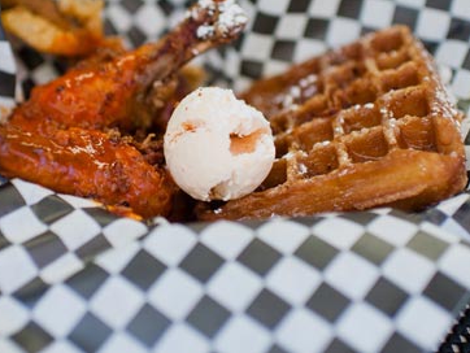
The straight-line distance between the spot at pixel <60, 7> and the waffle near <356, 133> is 6.5 in.
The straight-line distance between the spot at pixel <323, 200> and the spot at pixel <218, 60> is 6.8 in.
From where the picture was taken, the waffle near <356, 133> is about 16.4 in away.
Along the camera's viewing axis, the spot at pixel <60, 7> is 20.4 in out.
